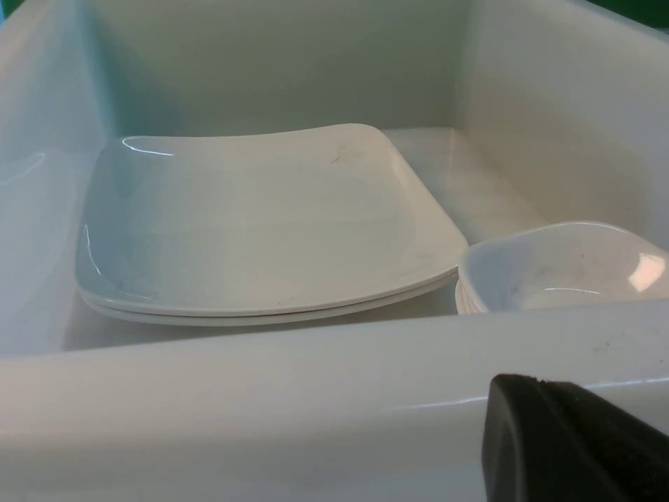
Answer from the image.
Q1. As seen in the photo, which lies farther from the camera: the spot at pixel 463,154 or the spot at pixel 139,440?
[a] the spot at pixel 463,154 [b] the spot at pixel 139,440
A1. a

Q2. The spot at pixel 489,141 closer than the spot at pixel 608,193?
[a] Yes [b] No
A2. b

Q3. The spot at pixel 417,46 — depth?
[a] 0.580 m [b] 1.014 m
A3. a

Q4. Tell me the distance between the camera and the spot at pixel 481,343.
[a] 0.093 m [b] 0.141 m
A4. b

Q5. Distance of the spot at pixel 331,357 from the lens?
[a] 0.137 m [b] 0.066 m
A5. a

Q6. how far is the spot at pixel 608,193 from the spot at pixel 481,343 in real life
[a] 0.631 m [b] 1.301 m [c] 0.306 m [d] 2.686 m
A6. c

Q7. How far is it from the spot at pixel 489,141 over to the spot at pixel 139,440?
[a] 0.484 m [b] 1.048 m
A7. a

